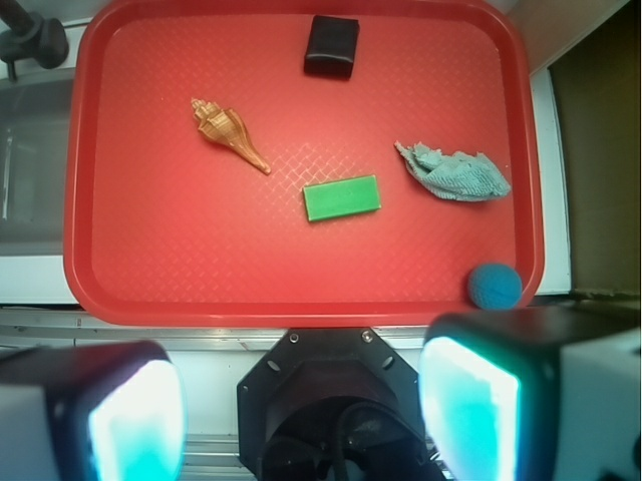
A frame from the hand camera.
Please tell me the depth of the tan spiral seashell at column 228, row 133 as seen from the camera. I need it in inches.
about 10.8 inches

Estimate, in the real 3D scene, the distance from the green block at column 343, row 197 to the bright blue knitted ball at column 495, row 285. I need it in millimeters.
about 139 millimeters

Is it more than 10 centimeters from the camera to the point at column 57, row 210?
yep

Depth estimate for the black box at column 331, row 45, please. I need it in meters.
about 0.283 meters

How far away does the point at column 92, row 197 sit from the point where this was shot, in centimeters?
about 28.7 centimeters

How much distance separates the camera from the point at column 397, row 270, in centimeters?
about 28.8 centimeters

